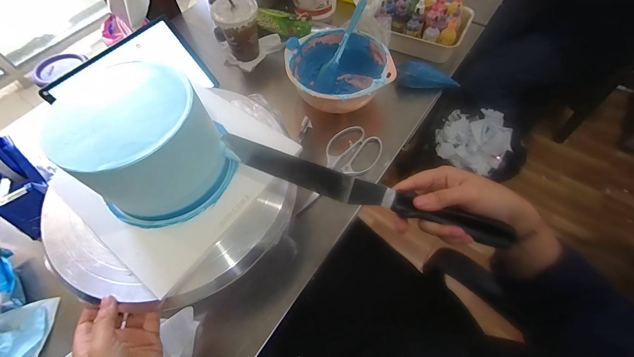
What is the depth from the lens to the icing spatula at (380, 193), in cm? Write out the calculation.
Edges: (232, 150), (516, 241)
Physical span across the line of sight ≈ 30.5 cm
Apparent span = √((516 - 232)² + (241 - 150)²) = 298 px
Focal length ≈ 280 px
Distance from the camera = focal length · physical span / apparent span = 280 · 30.5 / 298 = 28.7 cm
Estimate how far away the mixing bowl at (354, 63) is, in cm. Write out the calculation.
Edges: (285, 70), (396, 70)
Physical span across the line of sight ≈ 20.9 cm
Apparent span = 396 - 285 = 111 px
Distance from the camera = focal length · physical span / apparent span = 280 · 20.9 / 111 = 52.7 cm
